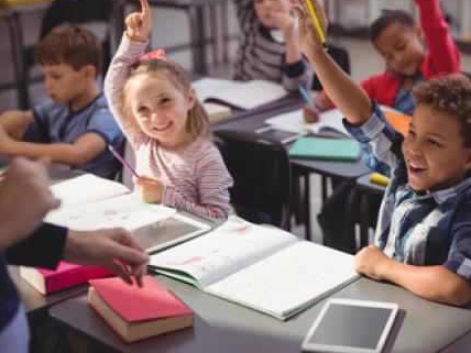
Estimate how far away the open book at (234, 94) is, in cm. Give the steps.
Opposite edges: (195, 90), (287, 94)
Actual size ≈ 37.5 cm
Apparent size = √((287 − 195)² + (94 − 90)²) = 92 px
Focal length ≈ 880 px
Distance = focal length × actual size ÷ apparent size = 880 × 37.5 ÷ 92 = 358.7 cm
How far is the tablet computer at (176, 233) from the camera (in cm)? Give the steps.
Opposite edges: (141, 247), (205, 221)
Actual size ≈ 16.2 cm
Apparent size = √((205 − 141)² + (247 − 221)²) = 69 px
Distance = focal length × actual size ÷ apparent size = 880 × 16.2 ÷ 69 = 206.6 cm
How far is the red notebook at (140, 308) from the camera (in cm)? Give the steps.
Opposite edges: (96, 312), (185, 304)
Actual size ≈ 17.0 cm
Apparent size = √((185 − 96)² + (312 − 304)²) = 89 px
Distance = focal length × actual size ÷ apparent size = 880 × 17.0 ÷ 89 = 168.1 cm
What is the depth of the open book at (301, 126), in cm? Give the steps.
Opposite edges: (265, 121), (342, 123)
Actual size ≈ 28.2 cm
Apparent size = √((342 − 265)² + (123 − 121)²) = 77 px
Distance = focal length × actual size ÷ apparent size = 880 × 28.2 ÷ 77 = 322.3 cm
